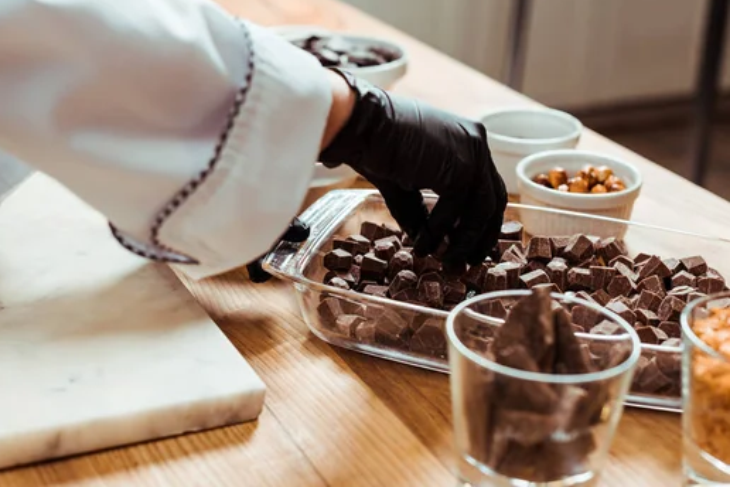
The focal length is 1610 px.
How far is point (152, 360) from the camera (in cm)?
103.6
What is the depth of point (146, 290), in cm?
111.9
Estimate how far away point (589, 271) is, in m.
1.088
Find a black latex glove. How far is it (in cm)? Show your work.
Position in the image: (425, 164)
Opposite edges: (335, 71), (495, 241)
Size in pixels = √((495 − 335)² + (241 − 71)²) = 233 px
Actual size ≈ 15.5 cm
Distance from the camera = focal length × actual size ÷ size in pixels = 1610 × 15.5 ÷ 233 = 107.1 cm
